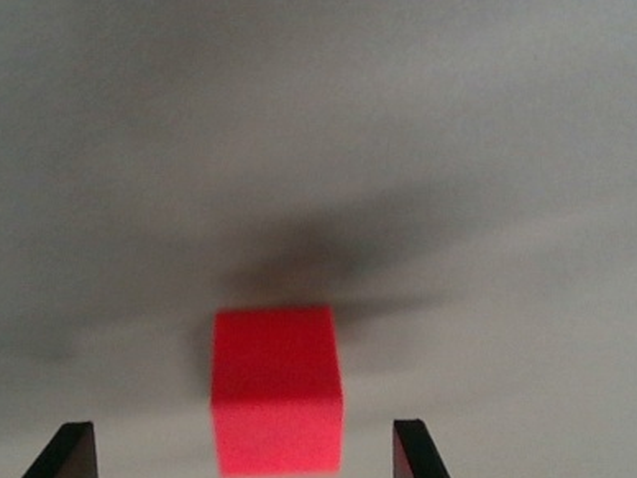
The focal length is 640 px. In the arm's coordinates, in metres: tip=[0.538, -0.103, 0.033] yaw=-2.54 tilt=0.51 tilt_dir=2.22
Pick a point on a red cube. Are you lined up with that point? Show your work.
Red cube: at (276, 390)
Where the gripper would land: (244, 434)
Offset right in the picture ≈ 0.009 m
Offset up in the picture ≈ 0.011 m
Picture right, in the arm's axes = (cos(yaw), sin(yaw)) = (cos(-2.54), sin(-2.54)) = (-0.824, -0.566)
Picture up, in the arm's axes = (-sin(yaw), cos(yaw)) = (0.566, -0.824)
Move = offset right × picture right + offset up × picture up = 0.009 × (-0.824, -0.566) + 0.011 × (0.566, -0.824) = (-0.001, -0.014) m
Target = tip + move = (0.538, -0.103) + (-0.001, -0.014) = (0.537, -0.117) m
Distance to move = √((-0.001)² + (-0.014)²) = 0.014 m
Lined up (within 0.02 m)? 0.014 < 0.02, so yes
